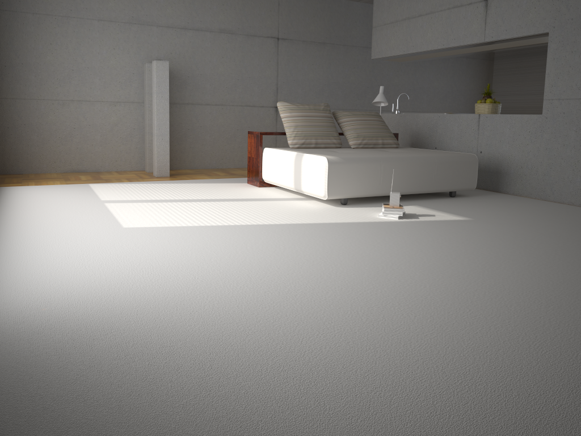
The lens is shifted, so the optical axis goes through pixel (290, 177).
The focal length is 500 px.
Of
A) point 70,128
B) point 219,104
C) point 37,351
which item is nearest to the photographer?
point 37,351

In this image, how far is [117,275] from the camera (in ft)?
9.35

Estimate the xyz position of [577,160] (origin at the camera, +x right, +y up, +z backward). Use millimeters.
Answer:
(3194, 195, -5586)

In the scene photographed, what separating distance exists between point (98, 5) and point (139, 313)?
655 cm

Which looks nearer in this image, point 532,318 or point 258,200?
point 532,318

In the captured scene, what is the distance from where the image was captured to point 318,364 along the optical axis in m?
1.87

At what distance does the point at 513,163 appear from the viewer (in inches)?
249

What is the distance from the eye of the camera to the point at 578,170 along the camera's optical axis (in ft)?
18.3

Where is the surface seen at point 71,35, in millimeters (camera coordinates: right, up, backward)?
(-3256, 2113, -7447)

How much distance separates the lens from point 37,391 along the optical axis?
165 centimetres

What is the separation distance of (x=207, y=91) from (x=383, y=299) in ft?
21.5

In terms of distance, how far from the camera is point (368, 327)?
2206 millimetres

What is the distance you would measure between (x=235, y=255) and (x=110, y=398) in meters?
1.71

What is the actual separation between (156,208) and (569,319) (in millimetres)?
3657

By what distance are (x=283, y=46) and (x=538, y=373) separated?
26.0ft

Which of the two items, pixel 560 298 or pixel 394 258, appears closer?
pixel 560 298

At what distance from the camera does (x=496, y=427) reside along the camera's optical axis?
4.95 feet

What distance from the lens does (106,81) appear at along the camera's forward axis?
25.4ft

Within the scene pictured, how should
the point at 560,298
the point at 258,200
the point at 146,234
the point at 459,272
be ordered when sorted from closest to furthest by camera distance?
the point at 560,298 < the point at 459,272 < the point at 146,234 < the point at 258,200

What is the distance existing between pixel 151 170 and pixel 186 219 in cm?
374

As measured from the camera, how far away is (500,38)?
254 inches

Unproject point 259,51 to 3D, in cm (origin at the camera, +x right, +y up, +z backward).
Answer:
(-55, 222, -884)

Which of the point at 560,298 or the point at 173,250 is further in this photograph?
the point at 173,250
